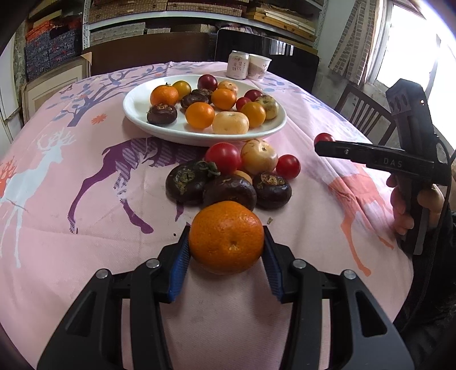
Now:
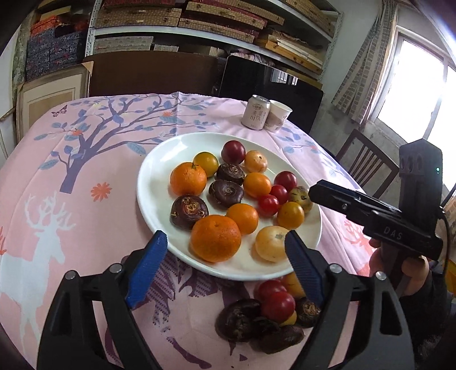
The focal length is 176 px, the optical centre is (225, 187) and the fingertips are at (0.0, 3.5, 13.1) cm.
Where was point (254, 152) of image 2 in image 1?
[225, 82]
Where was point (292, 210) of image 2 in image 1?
[251, 107]
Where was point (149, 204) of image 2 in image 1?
[132, 113]
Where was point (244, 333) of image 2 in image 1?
[190, 190]
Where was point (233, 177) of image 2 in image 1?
[203, 94]
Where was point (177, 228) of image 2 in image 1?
[151, 121]
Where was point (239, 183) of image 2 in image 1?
[207, 97]
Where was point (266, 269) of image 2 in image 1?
[217, 136]
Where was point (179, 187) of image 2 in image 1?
[154, 100]
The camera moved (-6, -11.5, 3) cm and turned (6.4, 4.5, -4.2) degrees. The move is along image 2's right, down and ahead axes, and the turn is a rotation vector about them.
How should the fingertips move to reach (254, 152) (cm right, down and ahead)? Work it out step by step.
Match in image 1: (225, 82)
Lens distortion: too large to triangulate
Depth ≈ 28.9 cm
Right of the camera = (x − centre x) × depth / focal length = (254 − 225) × 28.9 / 176 = 4.8 cm
Down from the camera = (y − centre y) × depth / focal length = (152 − 187) × 28.9 / 176 = -5.7 cm
From the fingertips = (right, down, depth) − fingertips = (4.8, -5.7, 28.9) − (0.0, 3.5, 13.1) = (4.8, -9.2, 15.8) cm
Is that point where the fingertips would close? no
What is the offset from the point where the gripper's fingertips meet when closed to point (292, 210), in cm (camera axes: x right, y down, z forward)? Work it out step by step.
Match in image 1: (251, 107)
Lens distortion: too large to triangulate
Depth ≈ 21.0 cm
Right of the camera ≈ 8.5 cm
Down from the camera ≈ 2.9 cm
From the fingertips = (right, down, depth) − fingertips = (8.5, 2.9, 21.0) − (0.0, 3.5, 13.1) = (8.5, -0.6, 7.9) cm
Is that point where the fingertips would close? no
